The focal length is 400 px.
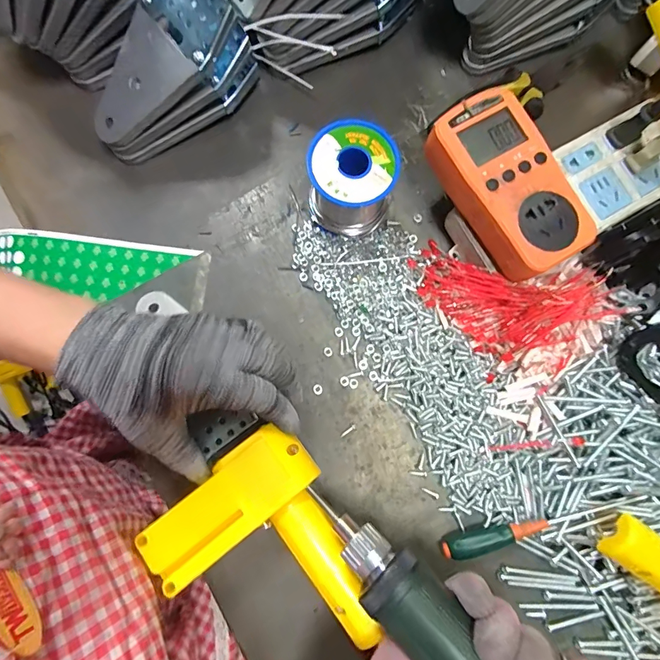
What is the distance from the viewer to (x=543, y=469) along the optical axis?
300mm

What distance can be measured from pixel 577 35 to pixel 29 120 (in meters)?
0.495

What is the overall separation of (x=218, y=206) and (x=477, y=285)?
0.224m

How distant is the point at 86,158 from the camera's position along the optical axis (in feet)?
1.129

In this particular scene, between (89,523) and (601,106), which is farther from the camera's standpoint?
(601,106)

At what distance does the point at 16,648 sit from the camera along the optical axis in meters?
0.164

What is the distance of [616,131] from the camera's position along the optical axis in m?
0.322

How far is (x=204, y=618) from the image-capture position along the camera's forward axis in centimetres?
31.7

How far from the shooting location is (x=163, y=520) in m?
0.250

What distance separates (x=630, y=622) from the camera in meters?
0.288

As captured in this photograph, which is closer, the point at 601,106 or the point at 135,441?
the point at 135,441

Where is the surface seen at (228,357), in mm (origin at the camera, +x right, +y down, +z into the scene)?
(-63, 17, 245)

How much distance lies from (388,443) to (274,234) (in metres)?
0.196

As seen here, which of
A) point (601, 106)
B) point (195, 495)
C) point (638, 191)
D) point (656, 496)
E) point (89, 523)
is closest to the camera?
point (89, 523)

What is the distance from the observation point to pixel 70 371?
9.14 inches

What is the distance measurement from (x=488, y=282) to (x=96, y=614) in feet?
1.031

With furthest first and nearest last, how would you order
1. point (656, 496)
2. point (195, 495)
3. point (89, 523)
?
point (656, 496)
point (195, 495)
point (89, 523)

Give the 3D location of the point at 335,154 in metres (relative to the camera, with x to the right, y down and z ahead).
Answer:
(0.004, -0.125, 0.284)

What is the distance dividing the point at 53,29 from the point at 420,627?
0.463 metres

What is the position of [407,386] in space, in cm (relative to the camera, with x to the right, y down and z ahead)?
(6.1, 4.5, 31.4)

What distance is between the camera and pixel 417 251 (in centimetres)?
33.4

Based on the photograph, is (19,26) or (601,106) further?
(601,106)

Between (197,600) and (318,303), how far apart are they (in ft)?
0.848
